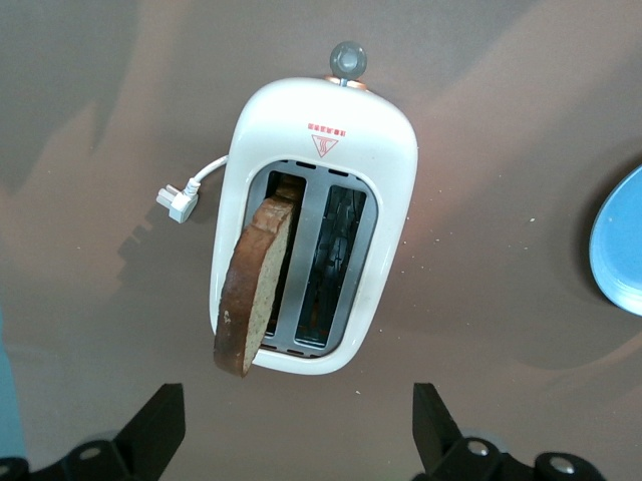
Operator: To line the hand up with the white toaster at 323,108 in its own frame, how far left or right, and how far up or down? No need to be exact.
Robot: 10 mm right, 139 mm up
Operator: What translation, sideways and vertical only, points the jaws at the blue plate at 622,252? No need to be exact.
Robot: 339 mm right, 31 mm up
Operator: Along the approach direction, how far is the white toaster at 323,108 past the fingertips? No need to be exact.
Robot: approx. 87 mm
